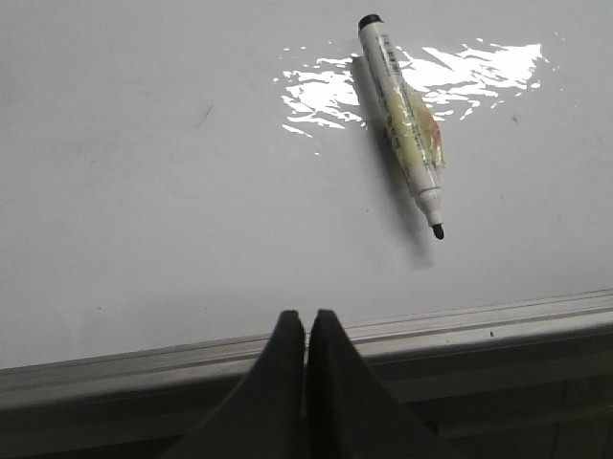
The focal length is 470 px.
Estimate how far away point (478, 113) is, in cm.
27.5
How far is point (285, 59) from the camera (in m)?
0.282
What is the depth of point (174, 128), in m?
0.268
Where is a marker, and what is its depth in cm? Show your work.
Position in the image: (412, 128)
Edge pixels: (364, 17), (441, 199)
Size in the image = sqrt((441 - 364)^2 + (199 - 17)^2) = 198 px
True size: about 11.0 cm
Distance = focal length * true size / size in the image = 470 * 11.0 / 198 = 26.1 cm
